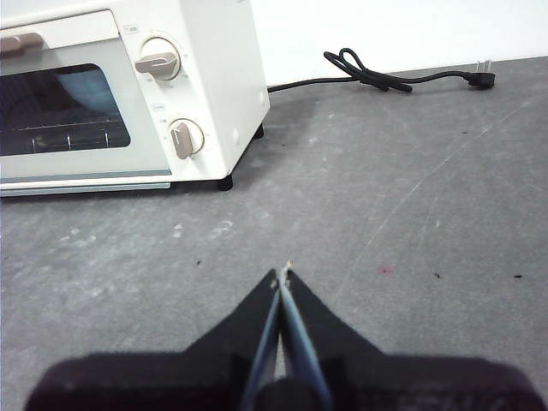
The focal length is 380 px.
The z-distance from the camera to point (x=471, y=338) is 237 mm.
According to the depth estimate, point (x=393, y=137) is 487 mm from the camera.
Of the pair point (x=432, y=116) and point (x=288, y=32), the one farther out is point (x=288, y=32).
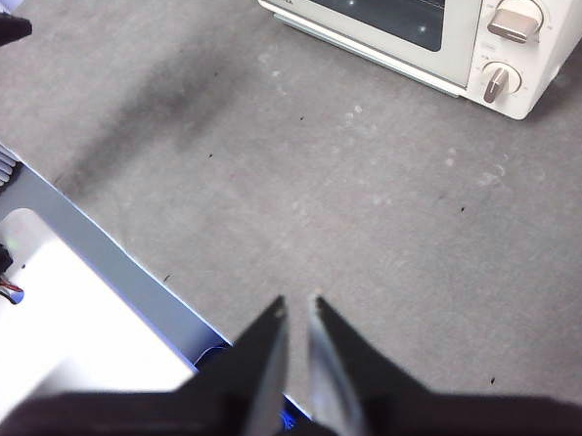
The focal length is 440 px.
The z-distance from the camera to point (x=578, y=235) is 418 mm.
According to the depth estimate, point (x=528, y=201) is 440 mm from the camera.
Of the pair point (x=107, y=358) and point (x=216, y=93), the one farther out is point (x=216, y=93).
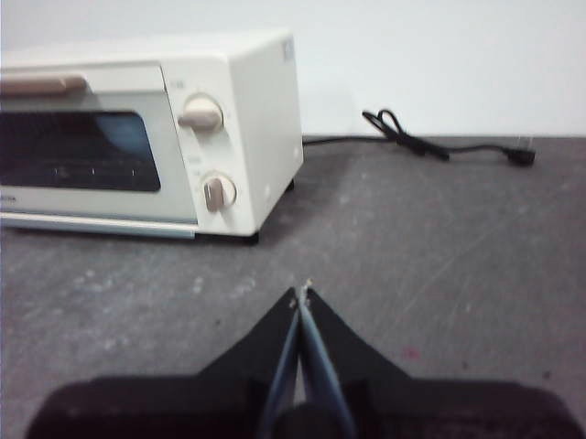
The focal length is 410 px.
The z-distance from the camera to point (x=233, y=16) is 725 mm.
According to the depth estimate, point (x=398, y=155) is 667 mm from the camera.
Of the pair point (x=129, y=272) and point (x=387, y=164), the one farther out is point (x=387, y=164).
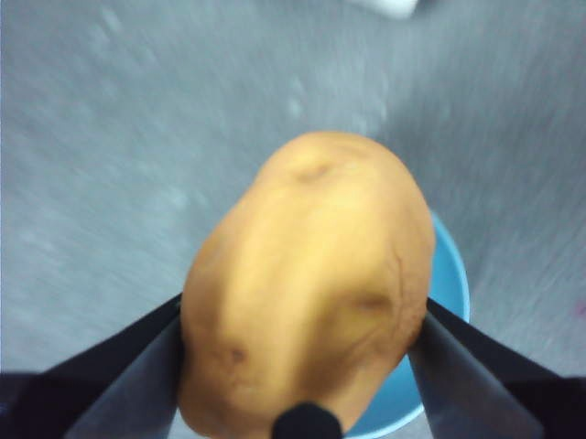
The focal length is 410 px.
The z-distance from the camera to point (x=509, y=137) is 245 mm.
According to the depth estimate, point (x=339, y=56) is 252 mm from the camera.
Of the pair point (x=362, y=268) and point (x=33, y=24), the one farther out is point (x=33, y=24).
